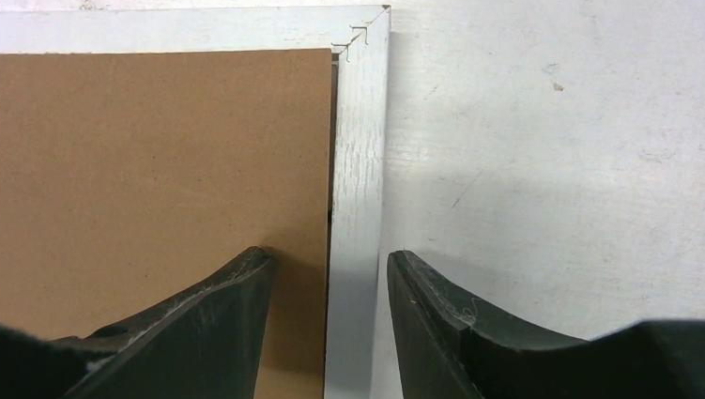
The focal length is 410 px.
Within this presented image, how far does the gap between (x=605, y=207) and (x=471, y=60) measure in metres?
0.07

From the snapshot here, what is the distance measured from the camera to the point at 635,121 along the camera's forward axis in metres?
0.15

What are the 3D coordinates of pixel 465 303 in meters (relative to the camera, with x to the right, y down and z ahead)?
(0.025, 0.024, 0.092)

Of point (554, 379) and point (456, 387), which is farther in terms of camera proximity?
point (456, 387)

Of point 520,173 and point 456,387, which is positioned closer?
point 456,387

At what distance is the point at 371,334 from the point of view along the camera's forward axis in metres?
0.15

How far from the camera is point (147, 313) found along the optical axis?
0.08 m

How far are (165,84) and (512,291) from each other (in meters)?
0.16

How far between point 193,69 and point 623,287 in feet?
0.60

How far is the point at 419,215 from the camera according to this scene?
0.529 feet

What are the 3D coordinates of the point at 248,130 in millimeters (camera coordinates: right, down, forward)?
(-40, -26, 154)

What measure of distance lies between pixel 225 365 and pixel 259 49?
4.47 inches

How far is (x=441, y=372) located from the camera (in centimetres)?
7.9

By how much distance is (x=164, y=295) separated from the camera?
0.16 metres

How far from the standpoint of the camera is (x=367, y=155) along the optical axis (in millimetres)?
150

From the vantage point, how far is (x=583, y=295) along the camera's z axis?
15.8 cm

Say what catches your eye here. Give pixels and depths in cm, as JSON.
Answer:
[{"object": "board", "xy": [129, 151], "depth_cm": 15.9}]

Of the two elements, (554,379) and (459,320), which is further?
(459,320)
